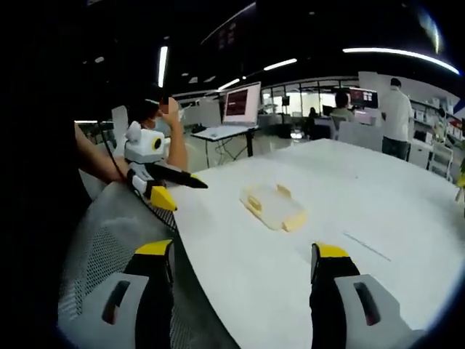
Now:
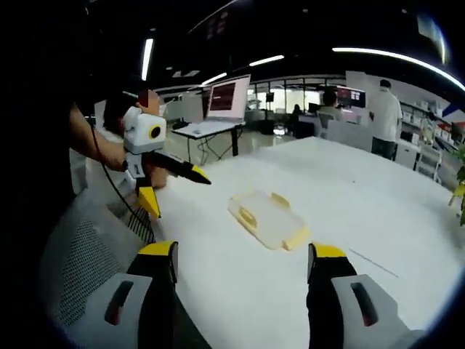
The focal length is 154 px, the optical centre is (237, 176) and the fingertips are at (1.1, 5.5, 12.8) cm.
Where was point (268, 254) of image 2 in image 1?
[270, 234]
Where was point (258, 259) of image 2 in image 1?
[260, 236]
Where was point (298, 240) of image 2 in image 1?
[297, 223]
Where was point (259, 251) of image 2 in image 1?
[262, 232]
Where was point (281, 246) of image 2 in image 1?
[281, 227]
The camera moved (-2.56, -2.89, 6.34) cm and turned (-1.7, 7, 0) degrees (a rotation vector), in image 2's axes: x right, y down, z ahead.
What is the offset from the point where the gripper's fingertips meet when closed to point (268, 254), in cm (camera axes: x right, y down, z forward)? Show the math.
Same point in image 1: (270, 234)
Lens distortion: too large to triangulate
Depth ~ 24.3 cm
Right of the camera ~ 5.4 cm
Down from the camera ~ 13.7 cm
Offset = (right, down, depth) - fingertips = (5.4, 13.7, 24.3) - (1.1, 5.5, 12.8) = (4.3, 8.2, 11.5) cm
Between the fingers? no
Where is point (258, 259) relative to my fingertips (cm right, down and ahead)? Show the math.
Same point in image 1: (260, 236)
Lens distortion: too large to triangulate
Depth ~ 23.6 cm
Right of the camera ~ 3.6 cm
Down from the camera ~ 14.1 cm
Offset = (right, down, depth) - fingertips = (3.6, 14.1, 23.6) - (1.1, 5.5, 12.8) = (2.5, 8.6, 10.8) cm
Between the fingers? no
